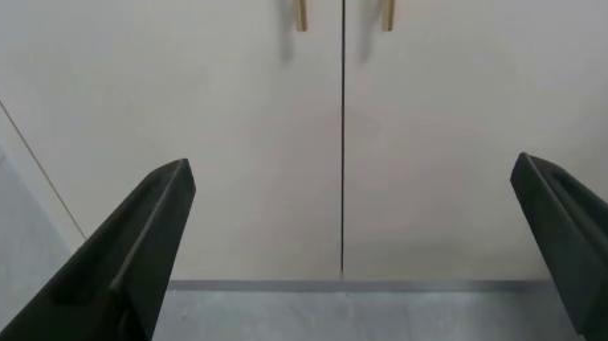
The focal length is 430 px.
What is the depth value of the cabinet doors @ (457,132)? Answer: 0.476 m.
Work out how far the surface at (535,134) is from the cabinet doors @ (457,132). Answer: Just about 0.090 m.
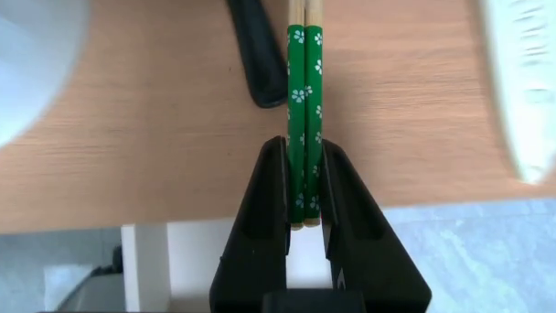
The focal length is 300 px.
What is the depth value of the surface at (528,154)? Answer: 0.148 m.
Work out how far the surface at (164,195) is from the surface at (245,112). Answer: Just about 0.056 m.
